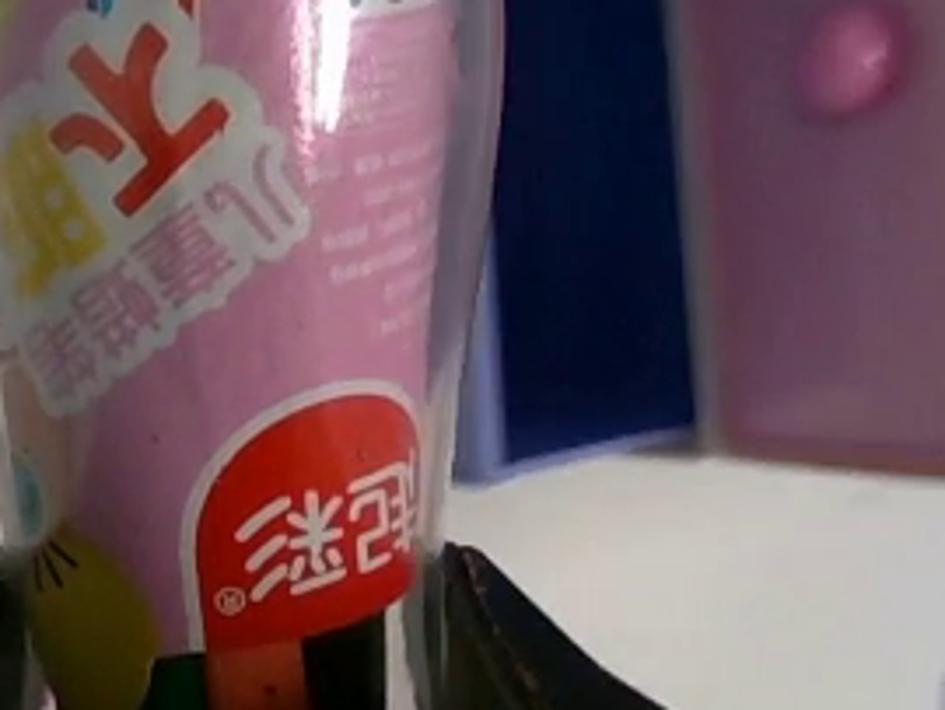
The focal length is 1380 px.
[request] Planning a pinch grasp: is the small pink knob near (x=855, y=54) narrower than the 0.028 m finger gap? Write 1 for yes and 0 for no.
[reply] 1
